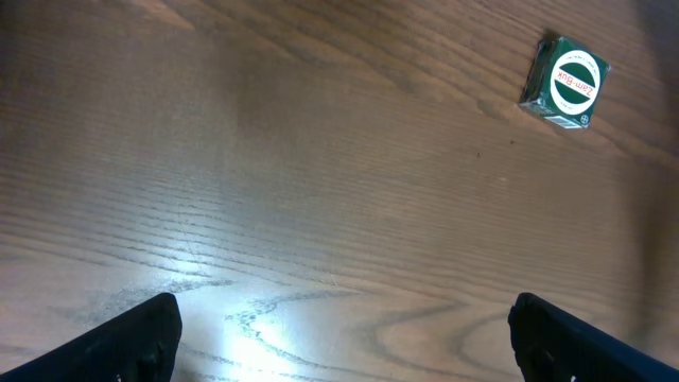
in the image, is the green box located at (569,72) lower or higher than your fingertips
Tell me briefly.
In the image, the green box located at (569,72) appears higher than the fingertips.
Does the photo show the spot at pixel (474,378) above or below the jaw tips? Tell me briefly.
The spot at pixel (474,378) appears below the jaw tips in the photo.
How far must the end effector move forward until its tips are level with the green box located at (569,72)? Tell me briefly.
0.253 meters from the fingertips.
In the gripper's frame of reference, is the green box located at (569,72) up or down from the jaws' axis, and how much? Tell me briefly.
Go 0.034 meters up.
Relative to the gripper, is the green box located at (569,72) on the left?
No.
